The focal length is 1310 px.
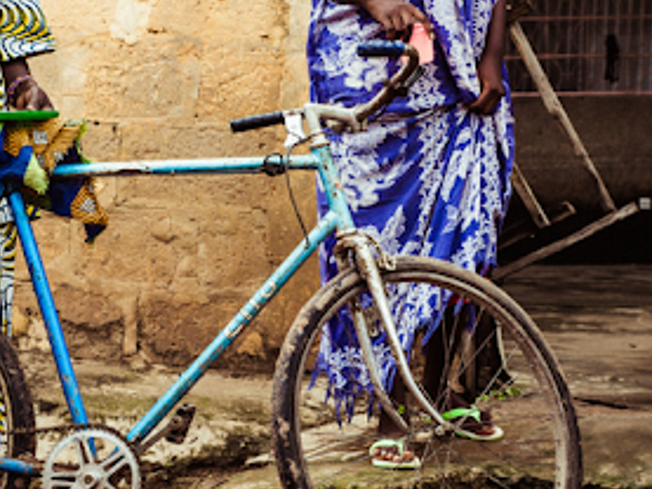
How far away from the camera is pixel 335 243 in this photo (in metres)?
2.74

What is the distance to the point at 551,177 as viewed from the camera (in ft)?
31.8

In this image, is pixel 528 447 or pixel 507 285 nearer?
pixel 528 447

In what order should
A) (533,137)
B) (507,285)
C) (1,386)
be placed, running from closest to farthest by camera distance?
1. (1,386)
2. (507,285)
3. (533,137)

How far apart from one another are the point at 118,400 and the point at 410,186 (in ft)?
3.73

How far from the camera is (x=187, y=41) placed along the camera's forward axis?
415 centimetres

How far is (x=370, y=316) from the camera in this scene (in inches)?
106

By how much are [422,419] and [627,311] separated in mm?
4194

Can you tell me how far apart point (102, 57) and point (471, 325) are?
5.85 feet

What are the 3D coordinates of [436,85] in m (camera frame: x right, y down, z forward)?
(0.28, -0.40, 3.29)

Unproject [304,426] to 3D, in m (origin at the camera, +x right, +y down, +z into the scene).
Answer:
(-0.07, 0.54, 3.93)

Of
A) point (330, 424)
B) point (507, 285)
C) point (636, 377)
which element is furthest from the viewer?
point (507, 285)

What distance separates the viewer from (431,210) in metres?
3.33

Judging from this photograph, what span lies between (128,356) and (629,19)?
6.53 metres

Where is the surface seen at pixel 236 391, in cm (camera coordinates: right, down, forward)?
(-28, 45, 409)

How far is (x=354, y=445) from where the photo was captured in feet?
11.7

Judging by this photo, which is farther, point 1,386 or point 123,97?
point 123,97

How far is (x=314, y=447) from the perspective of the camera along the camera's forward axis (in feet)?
11.8

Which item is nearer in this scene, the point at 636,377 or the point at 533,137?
the point at 636,377

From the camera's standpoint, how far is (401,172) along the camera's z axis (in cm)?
331

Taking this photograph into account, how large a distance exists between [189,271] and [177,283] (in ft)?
0.18

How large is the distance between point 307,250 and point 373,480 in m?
0.83

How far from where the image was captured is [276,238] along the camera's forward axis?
4.16 meters
